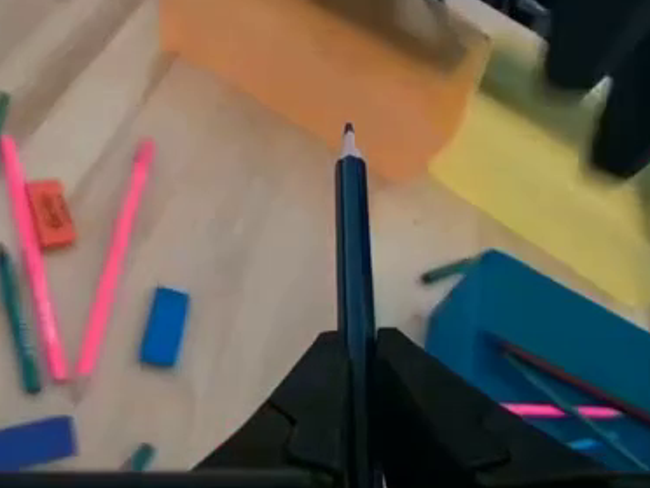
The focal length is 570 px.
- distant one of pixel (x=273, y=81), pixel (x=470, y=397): Pixel (x=273, y=81)
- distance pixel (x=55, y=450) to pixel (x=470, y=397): 25 centimetres
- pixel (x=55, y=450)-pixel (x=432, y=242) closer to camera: Pixel (x=55, y=450)
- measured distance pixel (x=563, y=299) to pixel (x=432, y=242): 11 centimetres
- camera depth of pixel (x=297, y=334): 36 centimetres
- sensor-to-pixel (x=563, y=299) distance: 40 centimetres
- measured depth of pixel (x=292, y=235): 40 centimetres
